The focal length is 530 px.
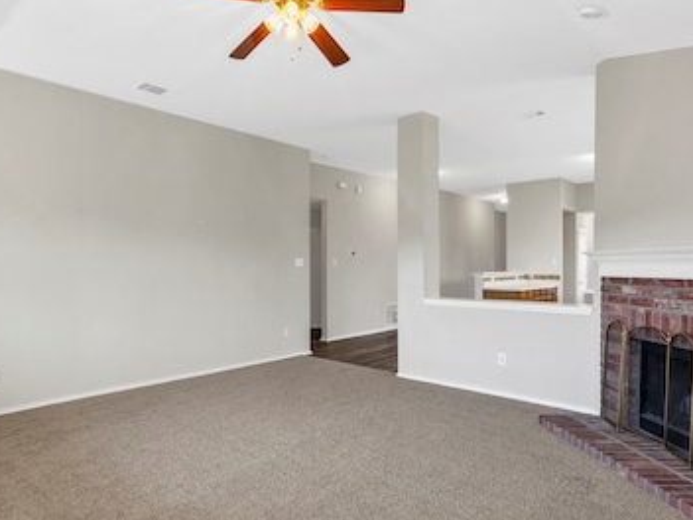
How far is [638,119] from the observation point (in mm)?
3782

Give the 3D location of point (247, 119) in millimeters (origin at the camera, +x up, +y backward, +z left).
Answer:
(1445, -5249, 1043)

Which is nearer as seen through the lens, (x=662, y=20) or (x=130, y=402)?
(x=662, y=20)

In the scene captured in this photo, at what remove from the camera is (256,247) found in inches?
235

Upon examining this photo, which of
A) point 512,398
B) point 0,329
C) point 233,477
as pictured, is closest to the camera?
point 233,477

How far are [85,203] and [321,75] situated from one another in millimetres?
2298

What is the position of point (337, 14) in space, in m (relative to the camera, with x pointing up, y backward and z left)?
(1.47, -3.12, 0.07)

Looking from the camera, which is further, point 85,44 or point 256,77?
point 256,77

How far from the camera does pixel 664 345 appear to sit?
3545mm

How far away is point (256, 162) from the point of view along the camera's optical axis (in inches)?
234

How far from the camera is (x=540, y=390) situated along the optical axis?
14.9ft

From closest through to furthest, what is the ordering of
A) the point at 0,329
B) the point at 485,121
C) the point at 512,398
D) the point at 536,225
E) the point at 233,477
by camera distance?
the point at 233,477 → the point at 0,329 → the point at 512,398 → the point at 485,121 → the point at 536,225

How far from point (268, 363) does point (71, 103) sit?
11.0 ft

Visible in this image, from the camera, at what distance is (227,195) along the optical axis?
18.4ft

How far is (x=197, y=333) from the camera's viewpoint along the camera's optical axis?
17.3ft

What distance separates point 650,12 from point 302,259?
4.37m

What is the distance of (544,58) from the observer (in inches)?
153

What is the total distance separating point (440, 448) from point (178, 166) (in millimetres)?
3520

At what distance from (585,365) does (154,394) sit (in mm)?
3537

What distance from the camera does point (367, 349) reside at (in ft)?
23.1

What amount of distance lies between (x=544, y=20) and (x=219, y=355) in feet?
13.7

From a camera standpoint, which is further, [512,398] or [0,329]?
[512,398]

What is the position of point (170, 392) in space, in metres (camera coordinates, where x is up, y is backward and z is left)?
(-1.18, -4.57, 1.60)
